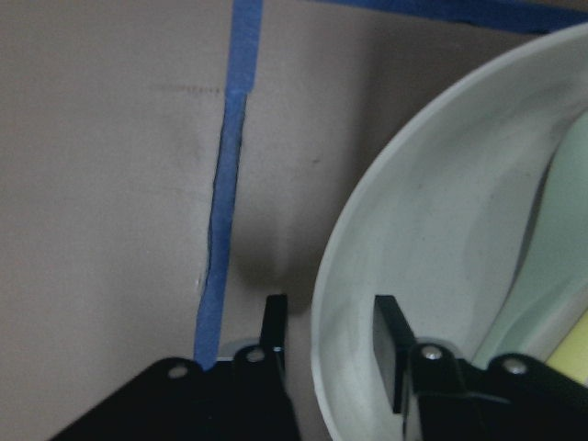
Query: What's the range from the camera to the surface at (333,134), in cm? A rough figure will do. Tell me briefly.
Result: 16 centimeters from the camera.
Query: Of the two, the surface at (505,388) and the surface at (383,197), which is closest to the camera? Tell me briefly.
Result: It looks like the surface at (505,388) is nearer.
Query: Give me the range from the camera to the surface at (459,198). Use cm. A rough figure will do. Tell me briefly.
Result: Its depth is about 16 centimeters.
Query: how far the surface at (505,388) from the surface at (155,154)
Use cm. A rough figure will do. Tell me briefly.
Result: Looks like 14 centimeters.
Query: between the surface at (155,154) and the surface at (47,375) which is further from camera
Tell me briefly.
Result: The surface at (47,375) is further away.
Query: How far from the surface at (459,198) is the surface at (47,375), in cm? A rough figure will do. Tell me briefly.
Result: approx 19 centimeters
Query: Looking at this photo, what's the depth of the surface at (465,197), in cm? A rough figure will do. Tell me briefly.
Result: The camera is 16 centimeters from the surface at (465,197).
